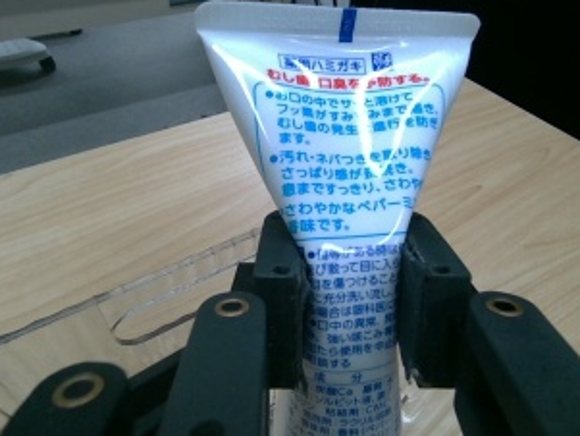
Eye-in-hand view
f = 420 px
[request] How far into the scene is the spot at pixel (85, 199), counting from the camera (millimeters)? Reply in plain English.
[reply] The spot at pixel (85, 199) lies at roughly 282 mm from the camera.
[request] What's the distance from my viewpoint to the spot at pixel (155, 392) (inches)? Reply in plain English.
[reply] In this image, the depth of the spot at pixel (155, 392) is roughly 2.7 in.
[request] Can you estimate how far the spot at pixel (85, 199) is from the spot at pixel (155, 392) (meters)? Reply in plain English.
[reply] The actual distance between the spot at pixel (155, 392) and the spot at pixel (85, 199) is close to 0.247 m.
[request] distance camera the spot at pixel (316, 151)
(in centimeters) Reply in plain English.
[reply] Looking through the camera, the spot at pixel (316, 151) is about 9.0 cm away.
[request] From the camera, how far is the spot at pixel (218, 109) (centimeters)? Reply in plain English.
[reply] Looking through the camera, the spot at pixel (218, 109) is about 148.7 cm away.
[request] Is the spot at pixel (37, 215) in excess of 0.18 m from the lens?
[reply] yes
